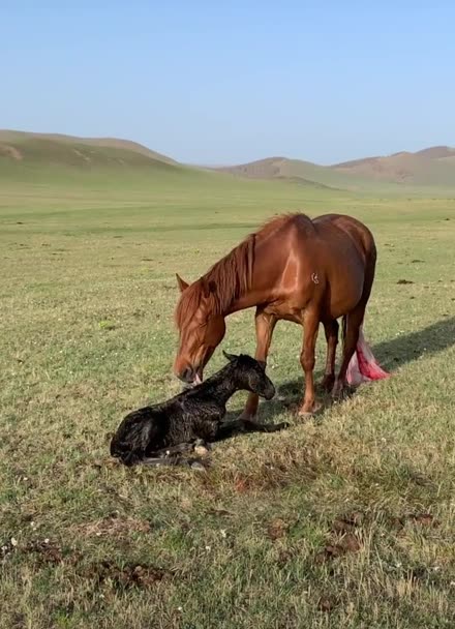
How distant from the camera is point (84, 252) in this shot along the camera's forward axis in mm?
24625

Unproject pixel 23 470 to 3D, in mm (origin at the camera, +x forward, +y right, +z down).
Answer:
(5543, -1639, 1249)

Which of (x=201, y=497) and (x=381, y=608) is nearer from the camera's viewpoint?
(x=381, y=608)

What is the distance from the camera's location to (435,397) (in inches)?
290

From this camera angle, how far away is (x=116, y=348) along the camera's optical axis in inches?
398

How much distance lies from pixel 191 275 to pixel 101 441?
39.5ft

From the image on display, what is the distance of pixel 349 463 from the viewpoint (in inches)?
218

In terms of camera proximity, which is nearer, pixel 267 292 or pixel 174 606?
pixel 174 606

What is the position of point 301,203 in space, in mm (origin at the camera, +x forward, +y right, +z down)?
(65312, 6993, -10514)

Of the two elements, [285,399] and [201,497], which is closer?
[201,497]

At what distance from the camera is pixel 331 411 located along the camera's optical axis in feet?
23.0

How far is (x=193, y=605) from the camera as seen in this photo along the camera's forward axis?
12.0ft

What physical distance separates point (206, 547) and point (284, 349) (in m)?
5.94

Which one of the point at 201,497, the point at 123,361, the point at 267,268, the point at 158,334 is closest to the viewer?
the point at 201,497

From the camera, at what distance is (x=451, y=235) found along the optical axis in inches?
1212

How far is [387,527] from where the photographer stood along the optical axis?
455 cm

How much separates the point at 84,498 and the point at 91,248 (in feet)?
71.5

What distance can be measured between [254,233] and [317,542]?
3.34 meters

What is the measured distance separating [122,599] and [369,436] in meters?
3.14

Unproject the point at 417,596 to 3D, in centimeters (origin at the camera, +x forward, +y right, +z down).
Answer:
(374, 103, 153)

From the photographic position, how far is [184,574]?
3.97 meters

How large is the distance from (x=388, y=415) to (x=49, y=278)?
12930 millimetres

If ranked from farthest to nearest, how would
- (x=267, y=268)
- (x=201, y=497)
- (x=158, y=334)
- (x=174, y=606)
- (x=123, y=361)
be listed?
(x=158, y=334) > (x=123, y=361) > (x=267, y=268) > (x=201, y=497) > (x=174, y=606)
